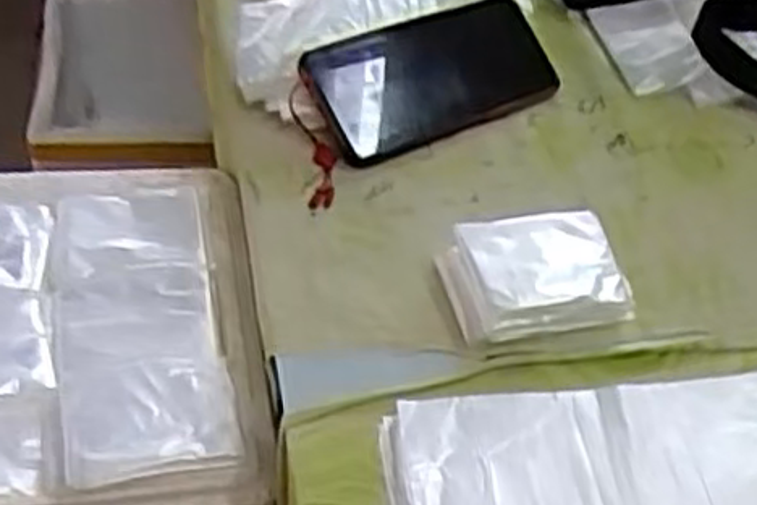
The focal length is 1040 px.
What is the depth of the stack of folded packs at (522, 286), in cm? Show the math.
Edge pixels: (444, 289), (616, 261)
Physical size: about 9.4 cm
Size in the image = sqrt((616 - 444)^2 + (289 - 261)^2) = 174 px
Depth = focal length * physical size / size in the image = 1040 * 9.4 / 174 = 56.2 cm
